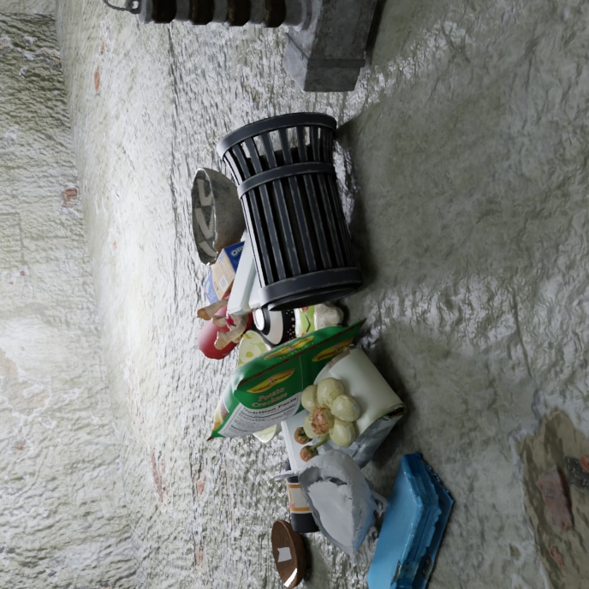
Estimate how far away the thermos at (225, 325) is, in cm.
144.3
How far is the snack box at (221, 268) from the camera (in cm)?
143.8
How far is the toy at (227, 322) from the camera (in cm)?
133.7
